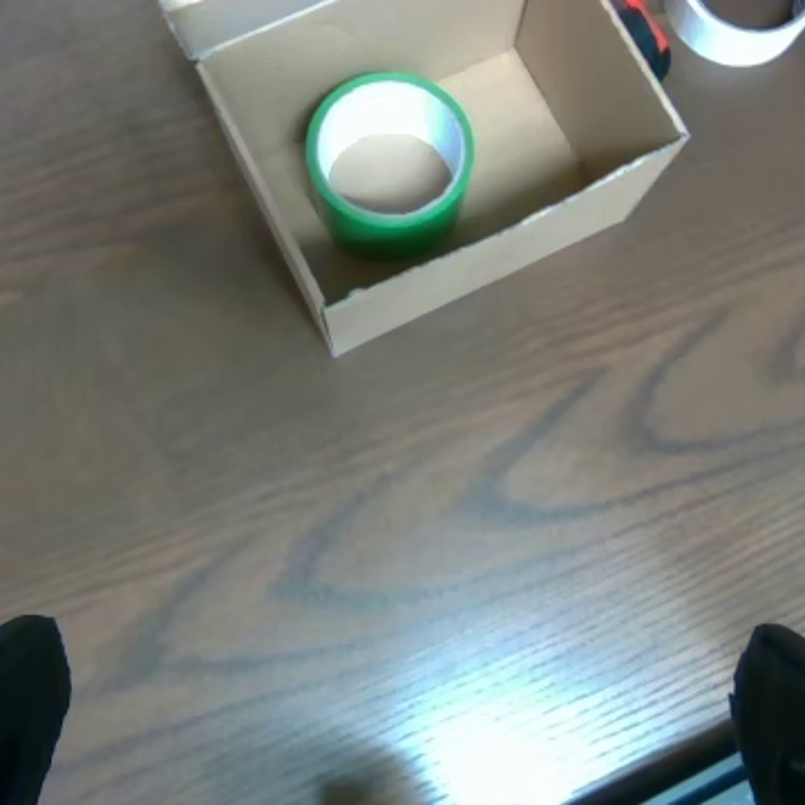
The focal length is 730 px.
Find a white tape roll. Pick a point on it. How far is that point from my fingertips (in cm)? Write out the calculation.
Where the fingertips would meet: pixel (388, 660), depth ≈ 9.5 cm
White tape roll: pixel (736, 45), depth ≈ 43.3 cm
Ahead = object depth - fingertip depth = 43.3 - 9.5 = 33.8 cm
Right of the fingertips ≈ 20.6 cm
Down from the fingertips ≈ -24.8 cm
Distance = √(ahead² + right² + down²) = √(33.8² + 20.6² + (-24.8)²) = 46.7 cm
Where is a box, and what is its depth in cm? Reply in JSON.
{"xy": [537, 63], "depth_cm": 43.0}
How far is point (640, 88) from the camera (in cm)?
34.7
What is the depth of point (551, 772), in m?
0.38
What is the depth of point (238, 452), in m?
0.41
